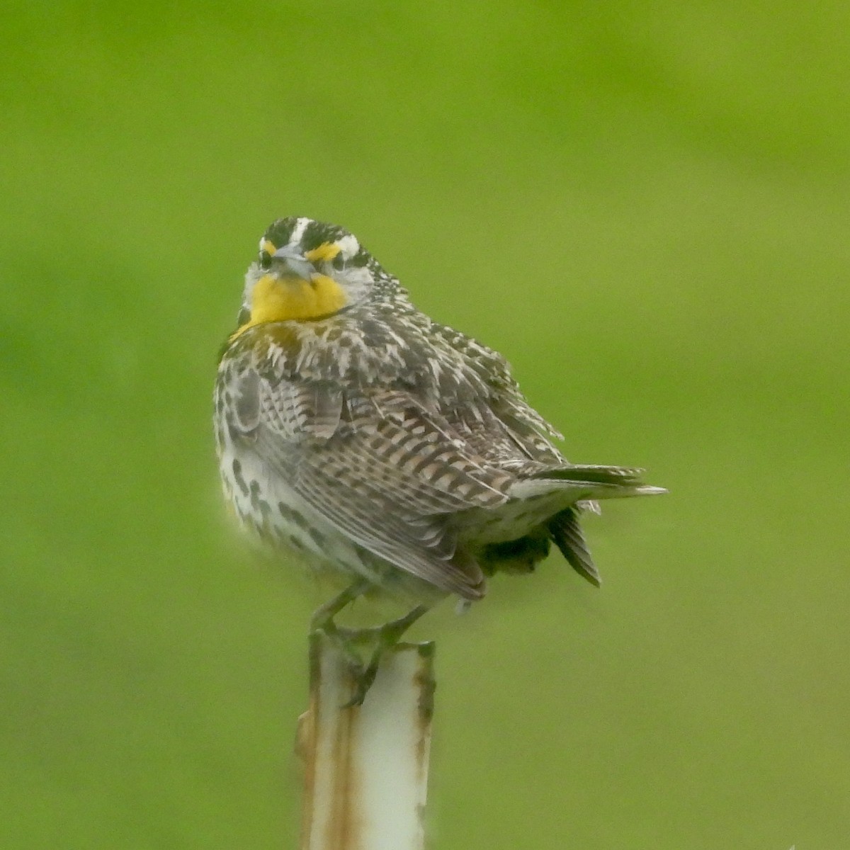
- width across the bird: 0.11 meters.
